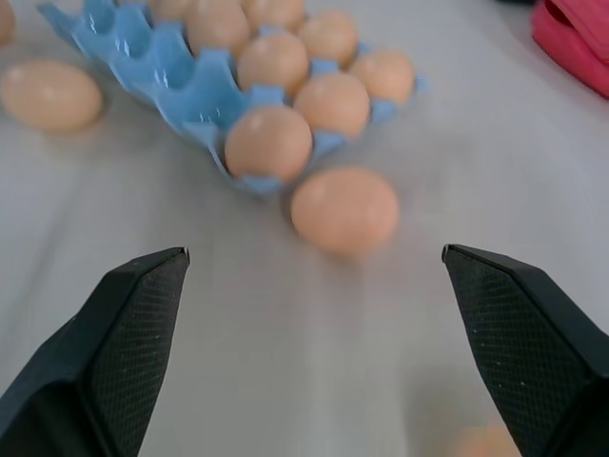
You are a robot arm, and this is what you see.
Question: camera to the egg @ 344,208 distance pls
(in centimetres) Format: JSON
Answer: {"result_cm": 18.6}

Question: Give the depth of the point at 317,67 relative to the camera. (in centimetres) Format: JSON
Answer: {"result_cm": 24.0}

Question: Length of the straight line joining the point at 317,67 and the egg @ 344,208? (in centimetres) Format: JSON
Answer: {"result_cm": 10.9}

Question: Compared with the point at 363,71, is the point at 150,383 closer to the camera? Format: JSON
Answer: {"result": true}

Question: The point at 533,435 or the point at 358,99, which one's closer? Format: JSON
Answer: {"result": "point at 533,435"}

